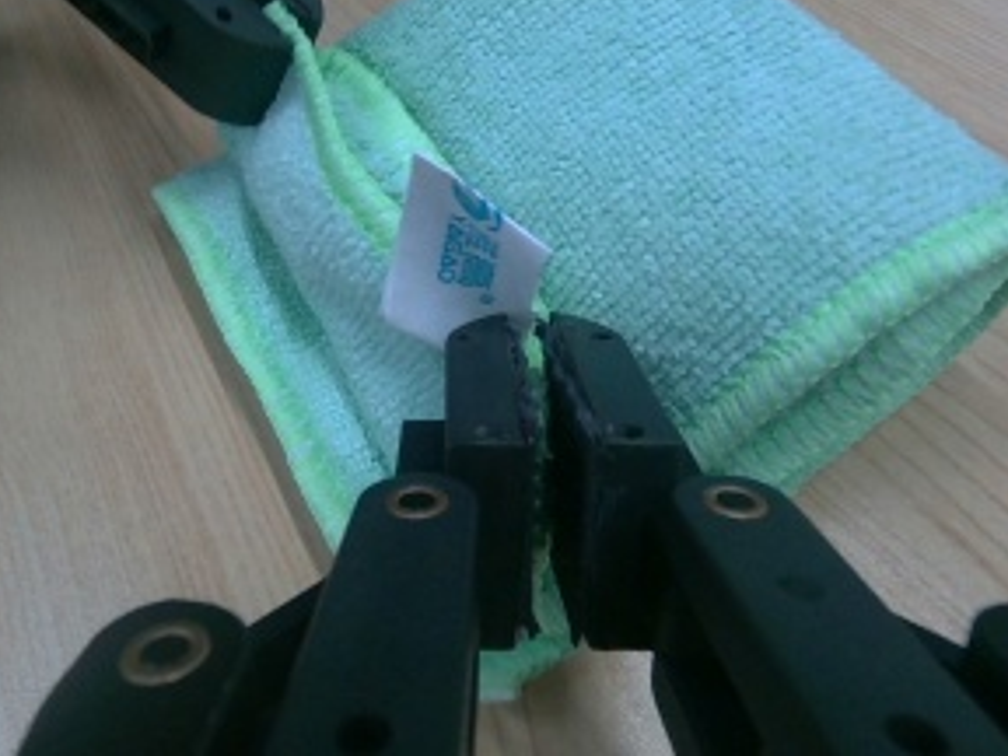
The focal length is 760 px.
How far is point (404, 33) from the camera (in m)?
0.140
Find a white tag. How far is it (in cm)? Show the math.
Position in the image: (467, 257)
Edges: (398, 244), (541, 277)
Size in the image = sqrt((541 - 398)^2 + (277 - 244)^2) = 147 px
True size: about 1.8 cm
Depth = focal length * true size / size in the image = 760 * 1.8 / 147 = 9.3 cm
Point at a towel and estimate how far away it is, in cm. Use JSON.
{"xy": [782, 222], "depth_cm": 10.8}
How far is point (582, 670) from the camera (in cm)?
9.9
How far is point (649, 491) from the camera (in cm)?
7.2
